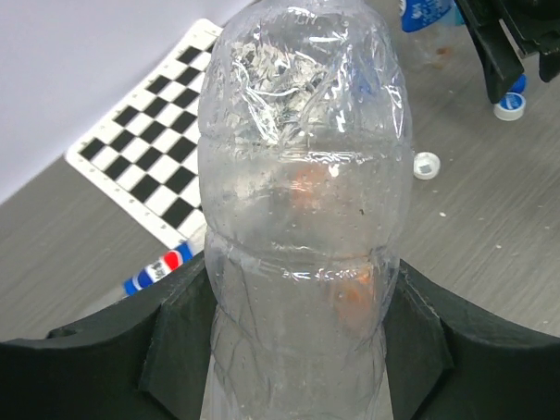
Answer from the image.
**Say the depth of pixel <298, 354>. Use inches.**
4.6

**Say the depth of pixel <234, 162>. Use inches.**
4.3

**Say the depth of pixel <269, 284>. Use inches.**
4.5

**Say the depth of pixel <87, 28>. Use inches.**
23.8

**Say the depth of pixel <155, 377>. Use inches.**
3.3

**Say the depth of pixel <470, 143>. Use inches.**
17.2

